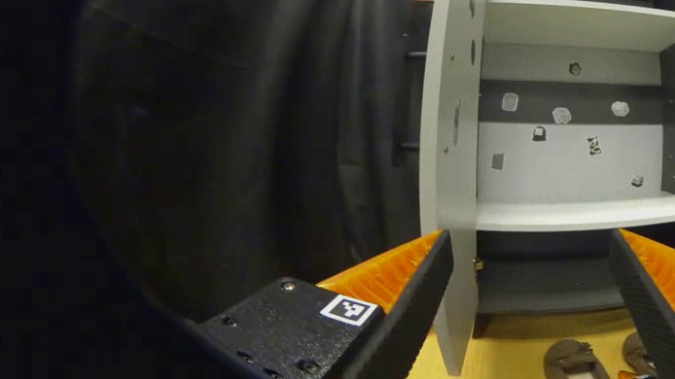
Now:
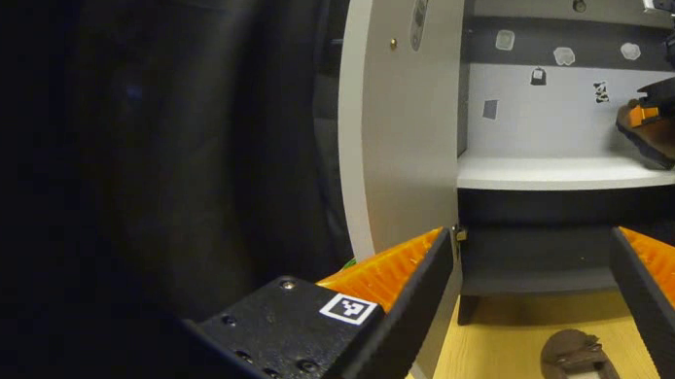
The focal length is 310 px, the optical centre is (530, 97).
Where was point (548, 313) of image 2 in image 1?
[549, 328]
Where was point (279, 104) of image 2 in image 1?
[310, 153]
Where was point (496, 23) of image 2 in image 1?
[502, 87]
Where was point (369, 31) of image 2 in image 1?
[439, 149]
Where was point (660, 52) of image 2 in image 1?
[647, 108]
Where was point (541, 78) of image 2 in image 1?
[541, 134]
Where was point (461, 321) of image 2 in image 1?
[476, 335]
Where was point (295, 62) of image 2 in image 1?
[322, 115]
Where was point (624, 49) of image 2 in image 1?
[615, 106]
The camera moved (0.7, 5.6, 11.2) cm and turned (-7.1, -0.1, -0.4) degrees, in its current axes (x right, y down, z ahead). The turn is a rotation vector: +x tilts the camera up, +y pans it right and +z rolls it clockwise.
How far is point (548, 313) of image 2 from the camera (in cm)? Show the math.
Same point in image 1: (549, 328)
Lens distortion: too large to triangulate
Depth ≈ 43.1 cm
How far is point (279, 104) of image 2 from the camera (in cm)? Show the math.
Same point in image 1: (310, 153)
Lens distortion: too large to triangulate
Depth ≈ 50.4 cm
